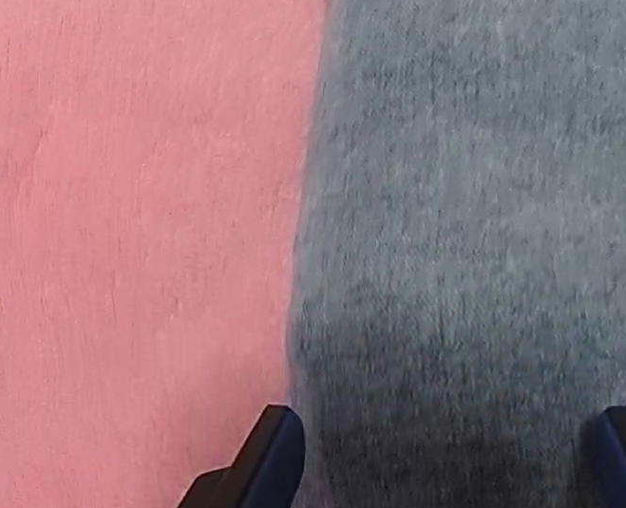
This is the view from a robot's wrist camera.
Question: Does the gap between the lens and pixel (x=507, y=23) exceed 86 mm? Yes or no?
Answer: yes

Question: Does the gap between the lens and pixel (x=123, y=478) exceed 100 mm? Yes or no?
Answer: yes

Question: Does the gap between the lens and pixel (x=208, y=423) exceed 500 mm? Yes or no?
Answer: no

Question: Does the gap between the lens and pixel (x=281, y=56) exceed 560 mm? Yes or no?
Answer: no

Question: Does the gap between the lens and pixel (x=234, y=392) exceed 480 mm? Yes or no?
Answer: no

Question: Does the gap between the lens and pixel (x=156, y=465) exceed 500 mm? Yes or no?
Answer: no

